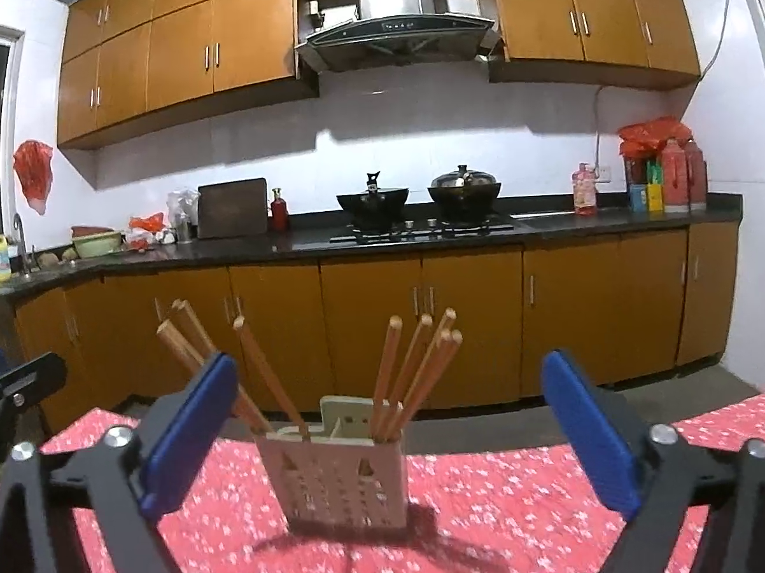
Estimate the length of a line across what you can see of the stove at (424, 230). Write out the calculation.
Actual span ≈ 75.8 cm
Edge pixels: (332, 236), (513, 225)
Apparent span = √((513 − 332)² + (236 − 225)²) = 181 px
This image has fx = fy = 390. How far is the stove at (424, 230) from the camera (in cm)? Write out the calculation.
Distance = focal length × actual span ÷ apparent span = 390 × 75.8 ÷ 181 = 163.3 cm
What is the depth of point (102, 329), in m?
1.47
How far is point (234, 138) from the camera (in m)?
1.95
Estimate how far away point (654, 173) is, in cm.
165.8
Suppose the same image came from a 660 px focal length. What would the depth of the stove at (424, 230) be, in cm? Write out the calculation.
Distance = focal length × actual span ÷ apparent span = 660 × 75.8 ÷ 181 = 276.4 cm
